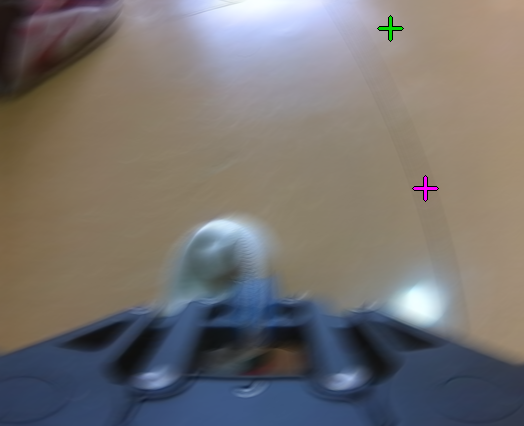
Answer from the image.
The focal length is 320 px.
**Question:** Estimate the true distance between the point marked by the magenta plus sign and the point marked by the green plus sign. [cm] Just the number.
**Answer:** 18.1

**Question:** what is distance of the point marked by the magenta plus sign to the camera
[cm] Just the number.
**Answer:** 18.8

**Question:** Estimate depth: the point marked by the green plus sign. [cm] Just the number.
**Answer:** 26.0

